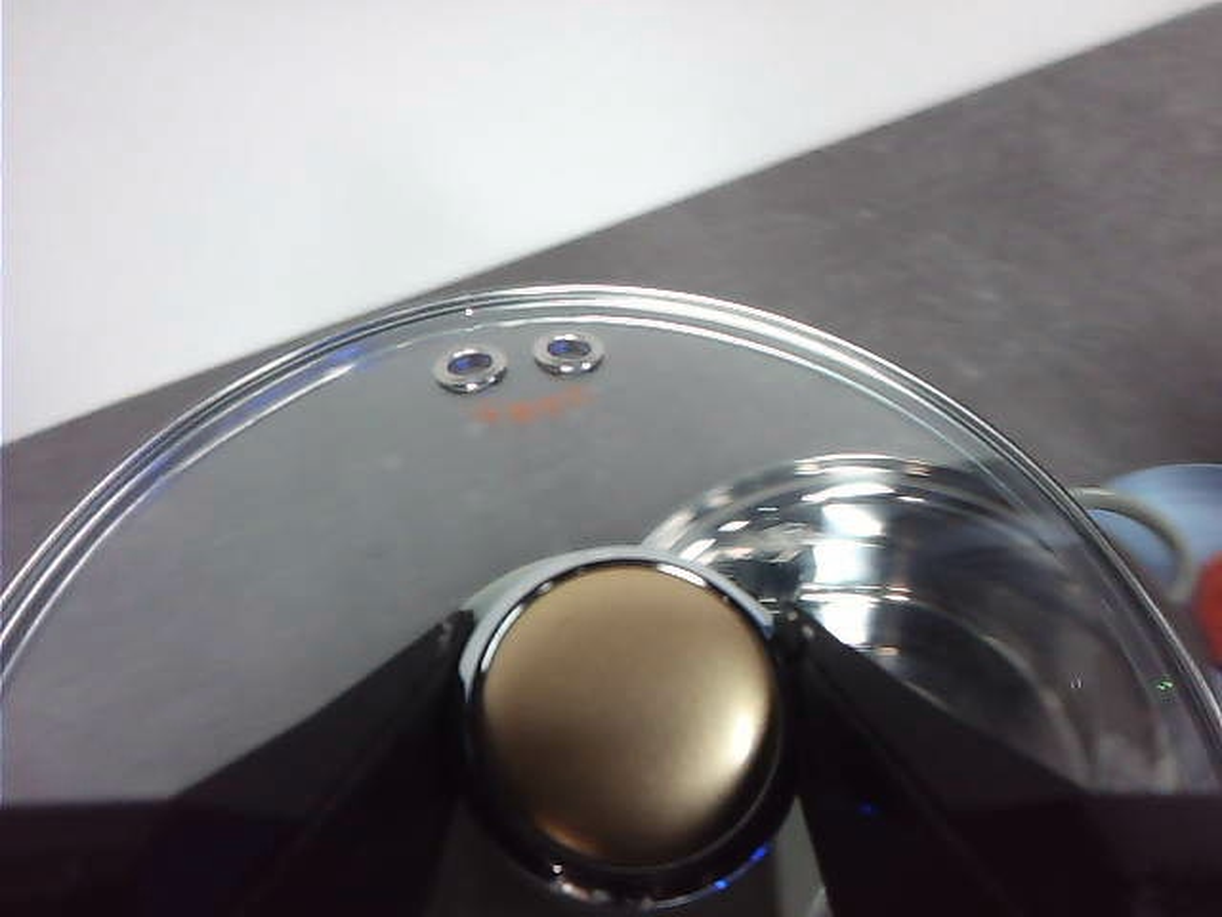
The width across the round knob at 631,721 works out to 3.7 centimetres.
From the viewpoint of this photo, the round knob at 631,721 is 10.4 centimetres away.
